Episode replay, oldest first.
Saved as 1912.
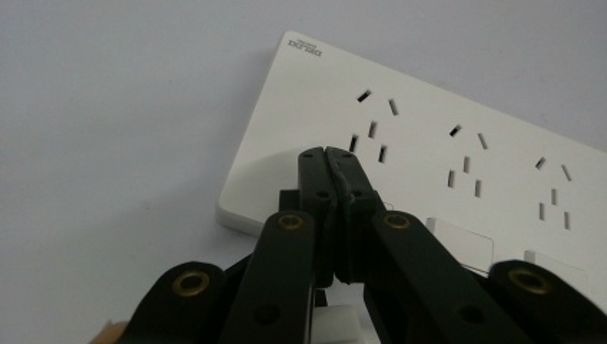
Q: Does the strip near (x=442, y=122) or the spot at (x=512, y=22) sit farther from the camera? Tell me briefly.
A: The spot at (x=512, y=22) is farther.
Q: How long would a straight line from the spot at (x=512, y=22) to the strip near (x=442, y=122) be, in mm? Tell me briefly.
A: It comes to 125 mm.
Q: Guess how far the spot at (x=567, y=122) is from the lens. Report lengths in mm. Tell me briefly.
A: Around 185 mm.
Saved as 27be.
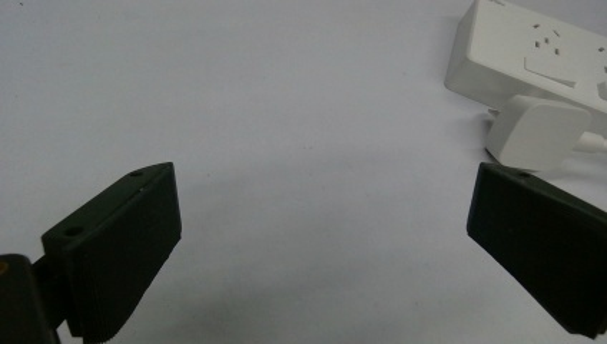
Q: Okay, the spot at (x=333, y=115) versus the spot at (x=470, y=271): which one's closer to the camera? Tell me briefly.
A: The spot at (x=470, y=271), I think.
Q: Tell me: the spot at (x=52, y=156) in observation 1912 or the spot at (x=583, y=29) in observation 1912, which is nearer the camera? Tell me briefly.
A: the spot at (x=52, y=156) in observation 1912
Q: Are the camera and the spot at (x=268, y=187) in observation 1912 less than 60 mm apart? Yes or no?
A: No.
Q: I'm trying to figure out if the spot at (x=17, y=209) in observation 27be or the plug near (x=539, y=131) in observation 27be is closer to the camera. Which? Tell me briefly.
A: Looks like the spot at (x=17, y=209) in observation 27be.
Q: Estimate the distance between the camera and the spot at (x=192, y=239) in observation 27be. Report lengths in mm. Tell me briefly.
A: Roughly 127 mm.
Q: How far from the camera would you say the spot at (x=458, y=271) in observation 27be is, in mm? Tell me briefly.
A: About 137 mm from the camera.
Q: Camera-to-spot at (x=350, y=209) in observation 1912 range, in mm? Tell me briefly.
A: About 78 mm from the camera.
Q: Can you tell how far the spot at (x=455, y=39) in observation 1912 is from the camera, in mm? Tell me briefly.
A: That's 187 mm.
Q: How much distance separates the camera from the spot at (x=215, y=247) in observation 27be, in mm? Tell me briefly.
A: 127 mm, roughly.
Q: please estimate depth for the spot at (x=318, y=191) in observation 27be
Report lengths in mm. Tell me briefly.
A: Around 148 mm.
